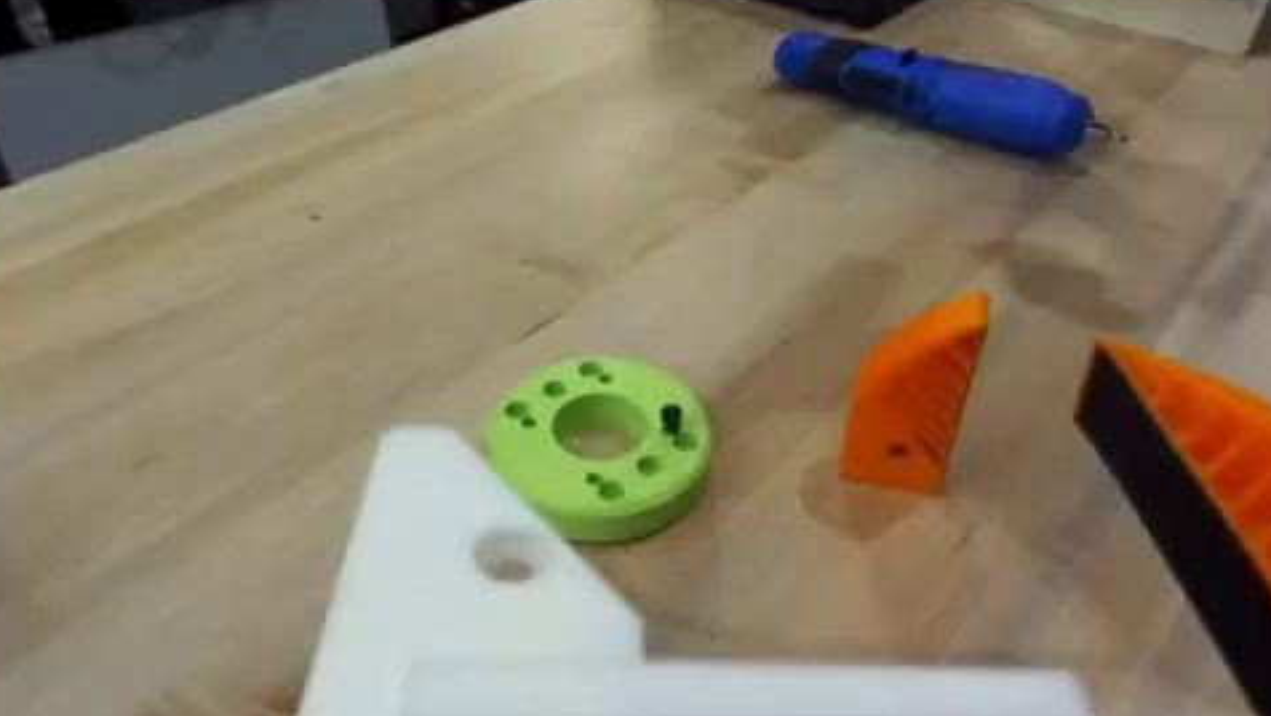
Input: Judging by the image, how wide do you think the blue screwdriver is? [cm] A rough figure will do. Answer in a sentence.
Output: The real width of the blue screwdriver is roughly 4 centimeters.
Input: Which is nearest the camera out of the green round disc at (602, 455) and the blue screwdriver? Answer in a sentence.
Output: The green round disc at (602, 455) and the blue screwdriver differ in depth, and the closer of them is the green round disc.
Input: What's the distance between the blue screwdriver at (1010, 110) and the green round disc at (602, 455)? [cm] A rough figure will do. Answer in a sentence.
Output: A string stretched from the blue screwdriver at (1010, 110) to the green round disc at (602, 455) would measure 36 centimeters.
Input: Looking at this picture, how long is the blue screwdriver? [cm] A rough figure will do. Answer in a sentence.
Output: A ruler laid along the blue screwdriver would read about 21 centimeters.
